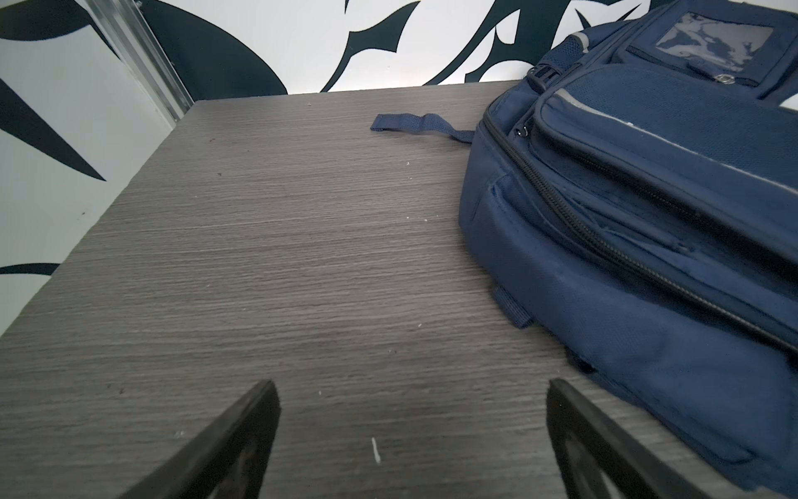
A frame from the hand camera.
### Compared with the navy webbing strap located at (405, 122), which side is the backpack located at (630, 196) on in the image, left or right?
Right.

### If the backpack located at (630, 196) stays put, does the navy webbing strap located at (405, 122) need a nudge closer to the camera or farther from the camera to meet it?
Closer.

### The gripper should steer clear of the backpack located at (630, 196). Does that mean moving down or up in the image?
Down.

